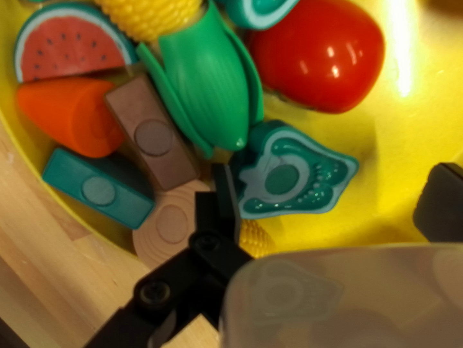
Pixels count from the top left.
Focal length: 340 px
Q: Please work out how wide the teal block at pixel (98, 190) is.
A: Approx. 0.028 meters
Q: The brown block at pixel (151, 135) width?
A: Approx. 0.019 meters
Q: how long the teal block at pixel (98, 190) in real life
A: Approx. 0.051 meters
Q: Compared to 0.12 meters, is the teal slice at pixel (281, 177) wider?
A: No
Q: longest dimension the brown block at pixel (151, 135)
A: Approx. 0.049 meters
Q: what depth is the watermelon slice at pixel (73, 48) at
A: Approx. 0.133 meters
